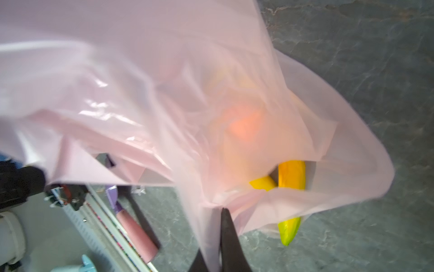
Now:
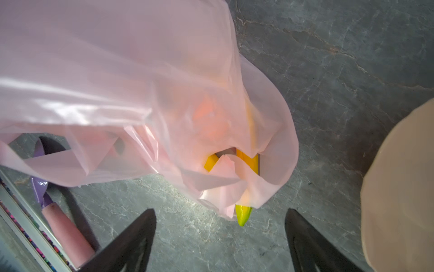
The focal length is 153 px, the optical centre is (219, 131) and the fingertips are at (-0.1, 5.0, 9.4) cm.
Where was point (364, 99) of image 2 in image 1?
out of view
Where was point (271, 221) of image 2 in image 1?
[329, 233]
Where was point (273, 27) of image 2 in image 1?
[312, 7]
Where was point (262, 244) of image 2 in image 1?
[320, 257]
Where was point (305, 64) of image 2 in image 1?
[361, 43]
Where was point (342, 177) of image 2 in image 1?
[431, 183]
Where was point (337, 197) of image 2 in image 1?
[424, 208]
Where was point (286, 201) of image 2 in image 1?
[346, 212]
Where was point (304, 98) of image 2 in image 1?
[363, 87]
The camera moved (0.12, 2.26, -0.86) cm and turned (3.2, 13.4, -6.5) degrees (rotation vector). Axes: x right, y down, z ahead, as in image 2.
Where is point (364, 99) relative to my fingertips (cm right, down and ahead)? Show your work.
Match in image 1: out of view, so can't triangulate
Depth ≈ 19.7 cm
Right of the camera ≈ 18.9 cm
Down from the camera ≈ -3.8 cm
Offset = (right, down, depth) − fingertips = (18.9, -3.8, 19.7) − (-0.1, 5.0, 9.4) = (19.0, -8.8, 10.3) cm
Is that point where the fingertips would close? no
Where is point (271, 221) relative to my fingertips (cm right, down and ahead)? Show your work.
Match in image 1: (329, 233)
Lens distortion: small
Without the rotation = (329, 233) rotated by (-3.2, -13.4, 6.5) degrees = (274, 242)
Shift in y = 242 − 221 = 21 px
Pixels from centre = 242 − 131 = 111 px
Depth = (focal length × move down − pixels from centre × move ahead) ÷ shift = (153 × 2.26 − 111 × (-0.86)) ÷ 21 = (345.78 − (-95.46)) ÷ 21 = 441.24 ÷ 21 = 21.0 cm
Right of the camera ≈ 7.2 cm
Down from the camera ≈ 11.6 cm
Offset = (right, down, depth) − fingertips = (7.2, 11.6, 21.0) − (-0.1, 5.0, 9.4) = (7.3, 6.6, 11.6) cm
Is that point where the fingertips would close? no
